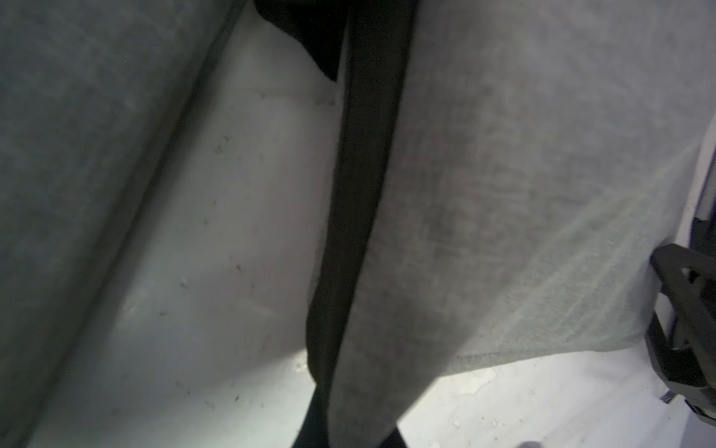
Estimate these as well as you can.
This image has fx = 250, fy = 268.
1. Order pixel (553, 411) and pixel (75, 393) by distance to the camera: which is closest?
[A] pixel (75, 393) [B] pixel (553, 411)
[A]
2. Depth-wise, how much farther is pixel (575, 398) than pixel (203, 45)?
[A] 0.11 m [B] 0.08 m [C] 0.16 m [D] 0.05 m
[C]
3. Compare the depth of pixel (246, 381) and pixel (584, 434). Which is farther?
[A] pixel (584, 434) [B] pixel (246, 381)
[A]
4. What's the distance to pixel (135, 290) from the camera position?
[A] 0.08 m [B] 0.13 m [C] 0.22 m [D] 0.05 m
[A]
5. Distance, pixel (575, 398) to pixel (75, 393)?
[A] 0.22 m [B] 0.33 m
[B]
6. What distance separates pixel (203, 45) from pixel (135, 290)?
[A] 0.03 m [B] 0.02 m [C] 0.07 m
[C]
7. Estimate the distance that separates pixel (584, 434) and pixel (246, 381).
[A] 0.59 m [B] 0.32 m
[B]
